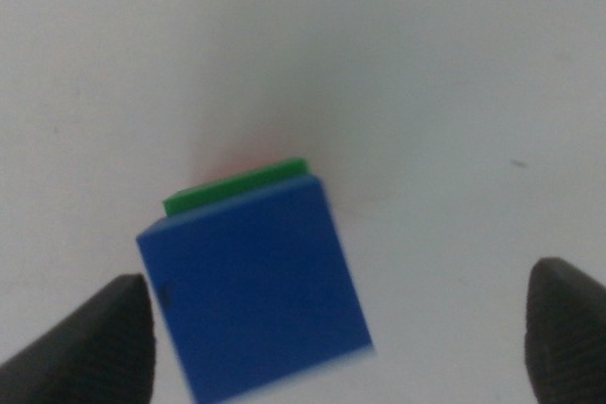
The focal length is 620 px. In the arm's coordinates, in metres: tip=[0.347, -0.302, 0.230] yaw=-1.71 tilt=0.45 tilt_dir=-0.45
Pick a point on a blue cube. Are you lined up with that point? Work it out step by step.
Blue cube: at (254, 287)
Where the gripper would land: (310, 262)
Offset right in the picture ≈ -0.018 m
Offset up in the picture ≈ -0.007 m
Picture right, in the arm's axes = (cos(yaw), sin(yaw)) = (cos(-1.71), sin(-1.71)) = (-0.139, -0.990)
Picture up, in the arm's axes = (-sin(yaw), cos(yaw)) = (0.990, -0.139)
Move = offset right × picture right + offset up × picture up = -0.018 × (-0.139, -0.990) + (-0.007) × (0.990, -0.139) = (-0.004, 0.019) m
Goal = tip + move = (0.347, -0.302) + (-0.004, 0.019) = (0.343, -0.283) m
Distance to move = √((-0.004)² + 0.019²) = 0.019 m
Lined up (within 0.02 m)? 0.019 < 0.02, so yes
